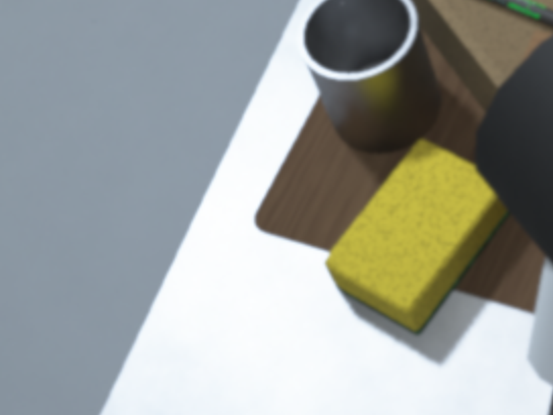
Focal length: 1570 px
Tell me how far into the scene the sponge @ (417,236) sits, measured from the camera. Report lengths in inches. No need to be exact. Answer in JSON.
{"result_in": 38}

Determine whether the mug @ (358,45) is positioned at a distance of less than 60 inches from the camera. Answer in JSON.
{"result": true}

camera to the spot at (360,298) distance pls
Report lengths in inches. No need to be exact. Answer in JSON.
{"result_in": 39}

